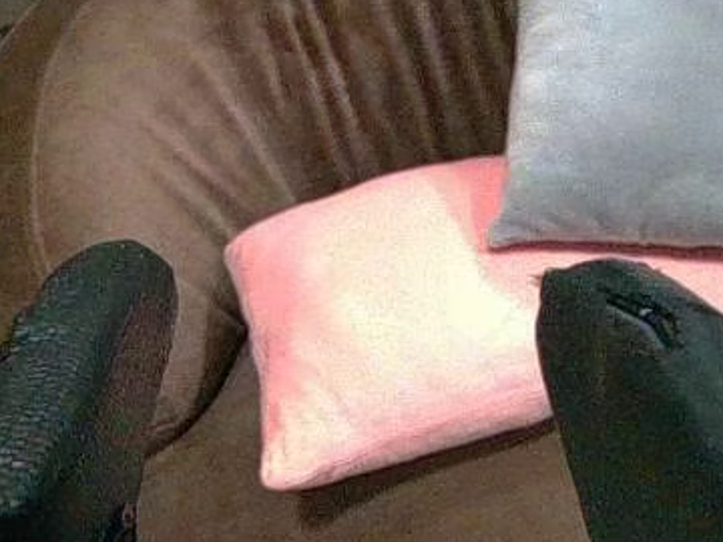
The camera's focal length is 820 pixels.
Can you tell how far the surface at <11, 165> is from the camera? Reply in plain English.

The range from the camera to the surface at <11, 165> is 23.9 inches.

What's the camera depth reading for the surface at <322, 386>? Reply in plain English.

The range from the camera to the surface at <322, 386> is 21.4 inches.

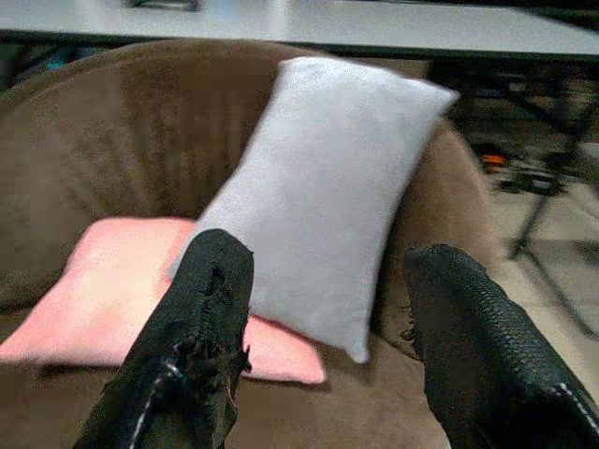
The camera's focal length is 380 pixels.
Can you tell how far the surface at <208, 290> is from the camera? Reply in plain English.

The range from the camera to the surface at <208, 290> is 2.8 inches.

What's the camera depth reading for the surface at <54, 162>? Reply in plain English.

The range from the camera to the surface at <54, 162> is 24.6 inches.

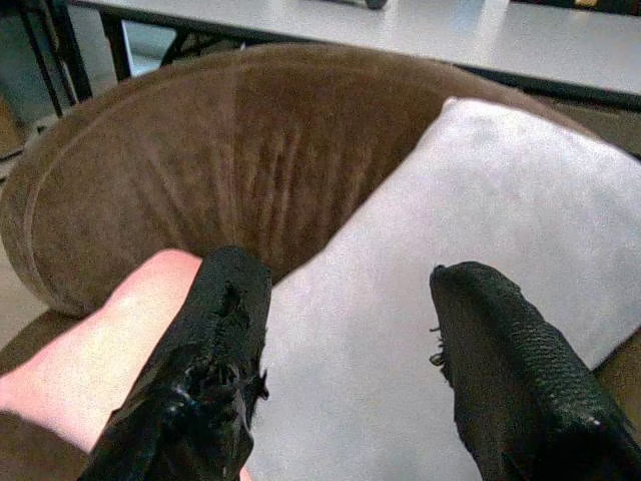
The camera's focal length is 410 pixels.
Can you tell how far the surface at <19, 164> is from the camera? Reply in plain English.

The range from the camera to the surface at <19, 164> is 21.6 inches.

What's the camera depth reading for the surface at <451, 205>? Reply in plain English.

The range from the camera to the surface at <451, 205> is 12.7 inches.

